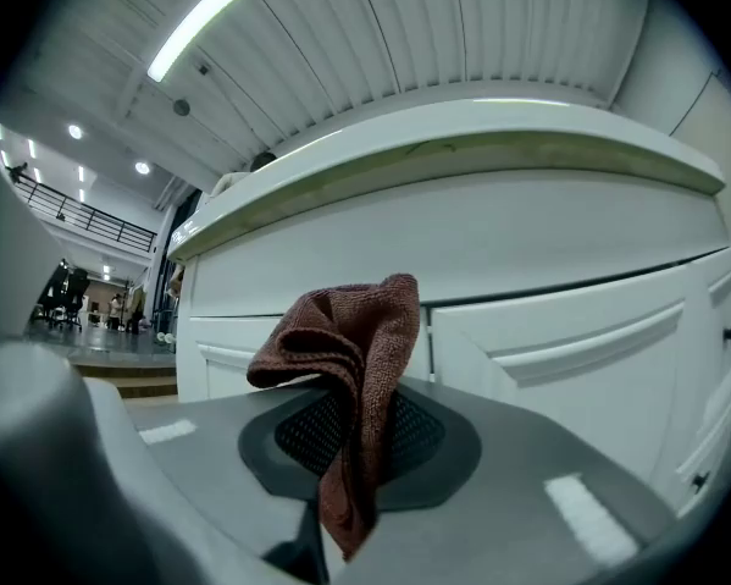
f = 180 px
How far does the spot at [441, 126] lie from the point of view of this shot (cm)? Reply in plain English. The spot at [441, 126] appears at a camera distance of 9.3 cm.
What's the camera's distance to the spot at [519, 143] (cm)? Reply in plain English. From the look of it, the spot at [519, 143] is 8.2 cm from the camera.
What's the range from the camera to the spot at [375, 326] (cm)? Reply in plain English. Seen from the camera, the spot at [375, 326] lies at a depth of 9.1 cm.
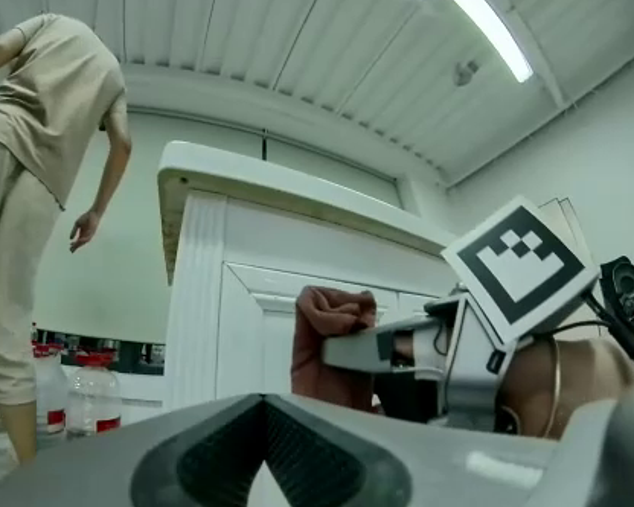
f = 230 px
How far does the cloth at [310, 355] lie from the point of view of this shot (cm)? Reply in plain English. The cloth at [310, 355] appears at a camera distance of 20.2 cm.
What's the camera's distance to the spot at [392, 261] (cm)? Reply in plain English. From the look of it, the spot at [392, 261] is 41.8 cm from the camera.
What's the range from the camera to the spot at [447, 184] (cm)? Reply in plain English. Seen from the camera, the spot at [447, 184] lies at a depth of 327.2 cm.
